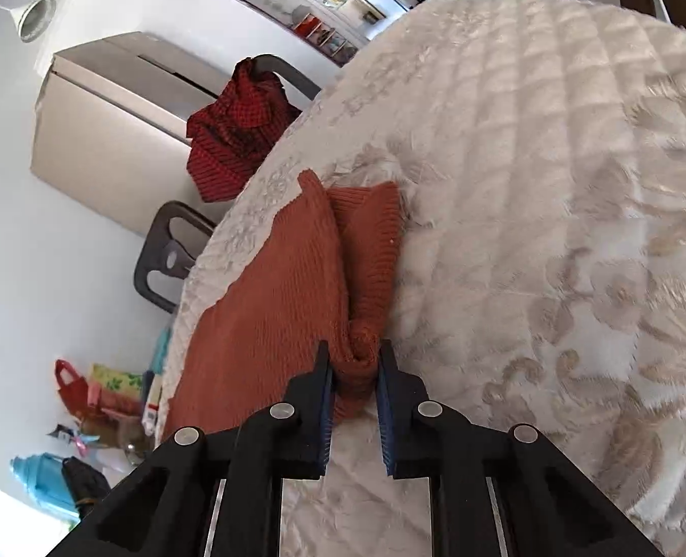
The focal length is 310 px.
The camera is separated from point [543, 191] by 10 cm.
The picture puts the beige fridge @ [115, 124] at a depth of 87 cm.
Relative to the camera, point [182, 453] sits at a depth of 6 cm.
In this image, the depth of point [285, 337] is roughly 19 cm.
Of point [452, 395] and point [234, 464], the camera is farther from point [452, 395].
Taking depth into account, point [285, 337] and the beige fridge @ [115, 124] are 126 cm apart.
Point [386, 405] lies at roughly 9 cm from the camera.
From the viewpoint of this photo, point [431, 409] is 8 cm away.
